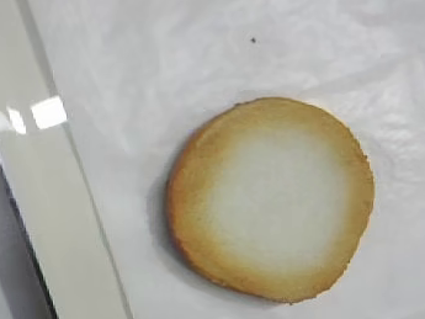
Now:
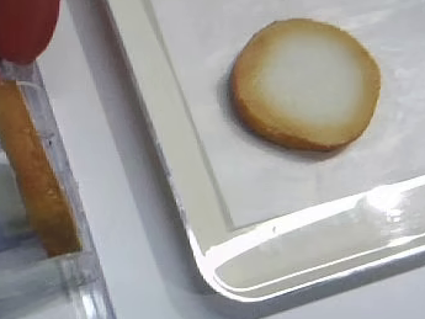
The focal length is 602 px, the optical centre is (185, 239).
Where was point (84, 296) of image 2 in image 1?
out of view
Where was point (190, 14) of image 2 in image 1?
[113, 74]
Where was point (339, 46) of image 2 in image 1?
[325, 148]
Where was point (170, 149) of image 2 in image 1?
[77, 296]
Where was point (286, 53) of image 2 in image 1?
[248, 162]
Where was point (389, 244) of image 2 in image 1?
out of view
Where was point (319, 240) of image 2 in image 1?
out of view
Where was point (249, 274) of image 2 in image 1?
out of view
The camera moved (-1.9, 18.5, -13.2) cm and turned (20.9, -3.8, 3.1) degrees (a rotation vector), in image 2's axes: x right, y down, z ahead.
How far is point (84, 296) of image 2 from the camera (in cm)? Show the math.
Same point in image 1: out of view, so can't triangulate
Estimated depth ~ 35.6 cm
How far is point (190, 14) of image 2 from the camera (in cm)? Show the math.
Same point in image 1: (113, 74)
Lens distortion: small
Without the rotation = (113, 74) rotated by (-20.9, 3.8, -3.1) degrees = (153, 301)
Shift in y = 301 - 14 = 287 px
Pixels from centre = 301 - 239 = 62 px
Depth = (focal length * move down - pixels from centre * move ahead) / shift = (602 * 18.5 - 62 * (-13.2)) / 287 = (11137 - (-818.4)) / 287 = 11955.4 / 287 = 41.7 cm
